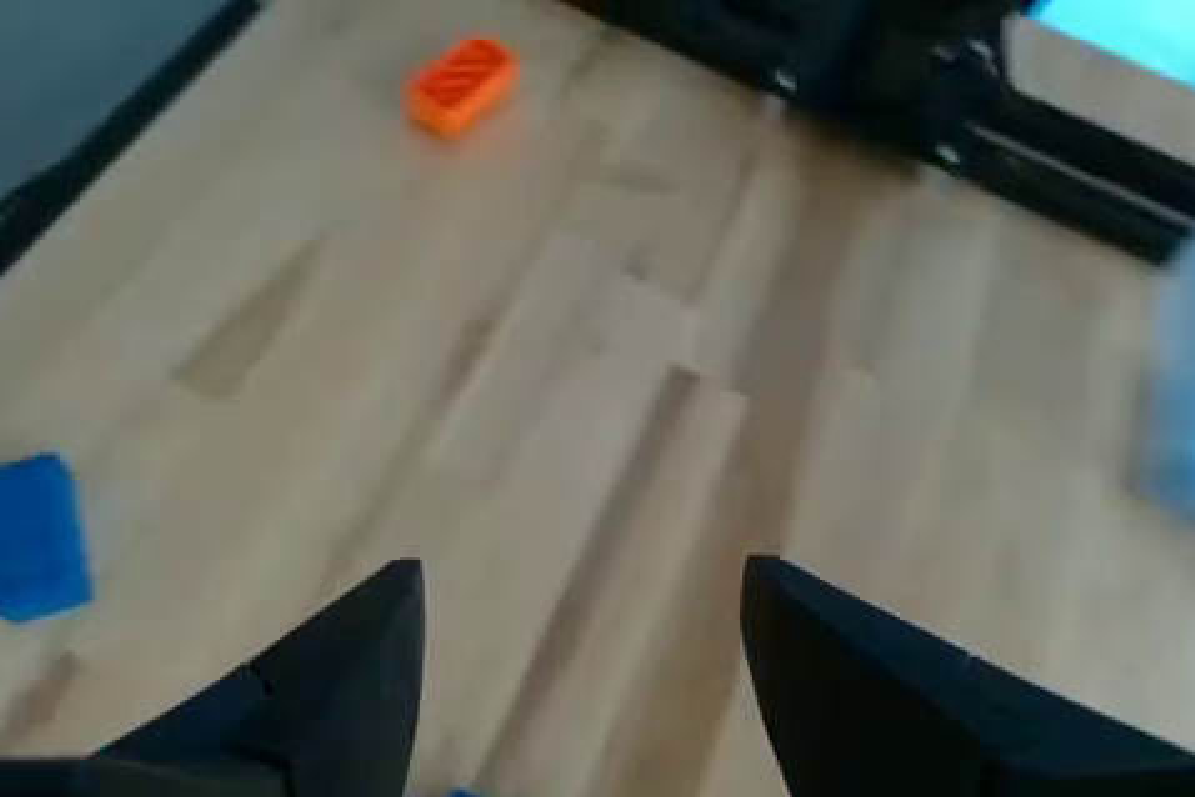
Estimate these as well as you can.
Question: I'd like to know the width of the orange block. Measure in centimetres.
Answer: 3.9cm

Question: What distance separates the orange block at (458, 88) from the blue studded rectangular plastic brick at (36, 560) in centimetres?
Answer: 33.0cm

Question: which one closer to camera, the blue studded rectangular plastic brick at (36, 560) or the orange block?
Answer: the blue studded rectangular plastic brick

